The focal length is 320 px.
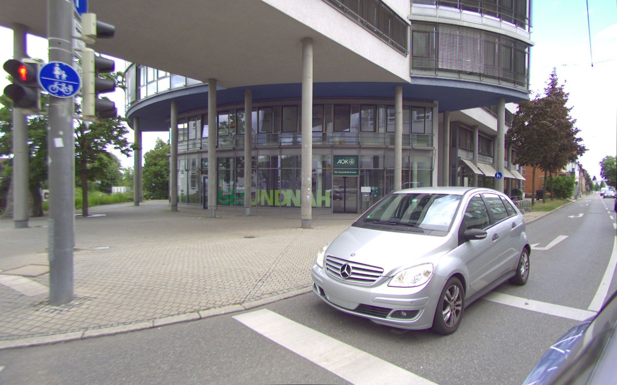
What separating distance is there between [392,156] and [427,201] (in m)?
15.4

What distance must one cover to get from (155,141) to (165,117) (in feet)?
70.1

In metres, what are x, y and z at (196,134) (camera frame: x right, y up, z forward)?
(-7.82, 3.79, 23.16)

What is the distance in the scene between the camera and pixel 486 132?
33.7 meters

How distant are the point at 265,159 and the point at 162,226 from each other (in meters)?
10.1

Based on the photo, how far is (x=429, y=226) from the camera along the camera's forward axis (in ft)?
12.9

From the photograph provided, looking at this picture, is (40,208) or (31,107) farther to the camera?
(40,208)

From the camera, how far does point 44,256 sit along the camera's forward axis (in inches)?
236

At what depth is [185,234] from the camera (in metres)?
9.71

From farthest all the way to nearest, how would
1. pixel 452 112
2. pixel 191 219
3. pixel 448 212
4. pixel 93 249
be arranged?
pixel 452 112 → pixel 191 219 → pixel 93 249 → pixel 448 212

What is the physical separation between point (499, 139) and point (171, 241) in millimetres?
35640

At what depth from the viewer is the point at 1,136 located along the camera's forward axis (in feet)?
49.7

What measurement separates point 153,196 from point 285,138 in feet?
86.2

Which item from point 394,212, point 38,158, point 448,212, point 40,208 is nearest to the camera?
point 448,212

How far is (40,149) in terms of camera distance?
15.9 meters

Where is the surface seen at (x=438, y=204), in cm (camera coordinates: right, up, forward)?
(255, -29, 605)

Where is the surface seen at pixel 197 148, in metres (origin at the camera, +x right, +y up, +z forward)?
(-7.63, 2.77, 22.68)

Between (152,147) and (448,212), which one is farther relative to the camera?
(152,147)

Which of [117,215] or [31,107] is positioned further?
[117,215]

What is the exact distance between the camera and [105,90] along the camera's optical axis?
4.37 metres

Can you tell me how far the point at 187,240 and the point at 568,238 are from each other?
36.9 ft

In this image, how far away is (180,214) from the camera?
1807cm

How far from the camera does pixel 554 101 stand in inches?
955
